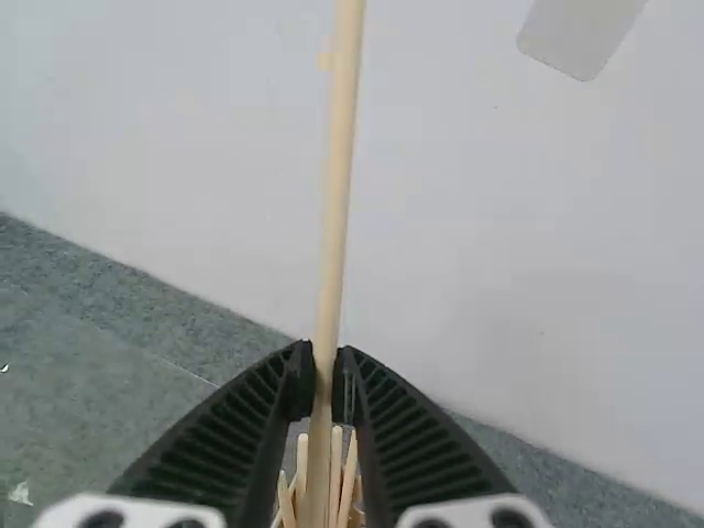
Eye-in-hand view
Tell me the distance from the viewpoint to the point at (91, 474).
Answer:
Roughly 0.374m.
how far away is the point at (678, 504) from the camera in this shot
Answer:
About 0.494m from the camera.
What depth does the camera see the point at (453, 157) at?
Answer:
Close to 0.381m.
